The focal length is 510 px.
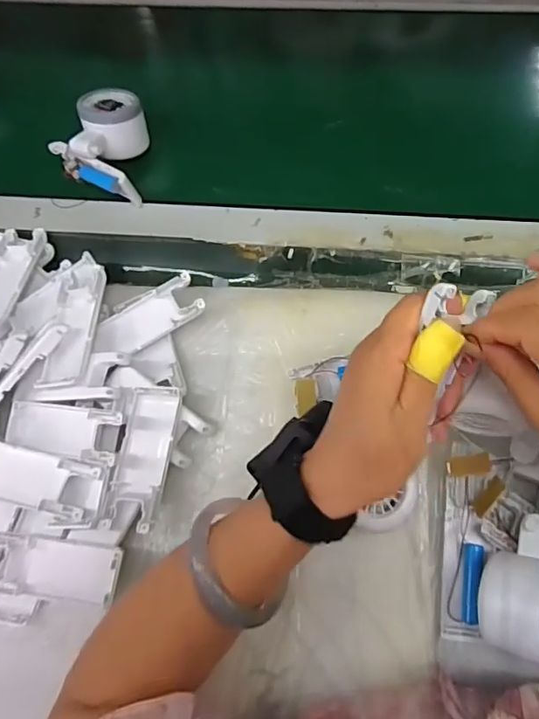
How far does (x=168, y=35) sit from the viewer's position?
1134 mm

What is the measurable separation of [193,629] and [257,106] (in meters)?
1.23

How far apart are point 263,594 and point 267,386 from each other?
16.5cm

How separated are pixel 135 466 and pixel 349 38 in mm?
1154

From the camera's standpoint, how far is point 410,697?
0.32 meters

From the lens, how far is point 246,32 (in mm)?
1148

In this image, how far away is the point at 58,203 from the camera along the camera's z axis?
537mm

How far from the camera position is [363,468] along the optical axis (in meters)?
0.27

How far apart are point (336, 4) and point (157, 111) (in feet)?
2.50

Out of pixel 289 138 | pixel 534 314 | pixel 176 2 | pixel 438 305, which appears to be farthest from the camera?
pixel 289 138

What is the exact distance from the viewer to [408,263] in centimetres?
45.2

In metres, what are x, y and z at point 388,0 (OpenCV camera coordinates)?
(0.146, -0.447, 0.552)

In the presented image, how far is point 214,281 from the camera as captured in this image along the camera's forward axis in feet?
1.62

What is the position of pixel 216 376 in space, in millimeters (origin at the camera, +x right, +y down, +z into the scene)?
(-38, 9, 458)

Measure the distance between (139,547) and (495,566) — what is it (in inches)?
10.27

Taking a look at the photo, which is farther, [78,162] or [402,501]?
[78,162]

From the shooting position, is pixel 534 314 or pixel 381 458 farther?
pixel 381 458

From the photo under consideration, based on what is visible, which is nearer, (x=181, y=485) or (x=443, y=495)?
(x=443, y=495)

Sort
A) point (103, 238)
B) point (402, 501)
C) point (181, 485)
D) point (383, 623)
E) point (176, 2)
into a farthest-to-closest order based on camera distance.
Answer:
point (176, 2) > point (103, 238) > point (181, 485) > point (383, 623) > point (402, 501)

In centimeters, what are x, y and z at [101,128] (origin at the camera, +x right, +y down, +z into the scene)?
(-15.9, -23.4, 52.0)

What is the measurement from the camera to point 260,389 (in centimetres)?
44.6

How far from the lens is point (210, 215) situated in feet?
1.68

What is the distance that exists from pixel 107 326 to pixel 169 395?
96mm
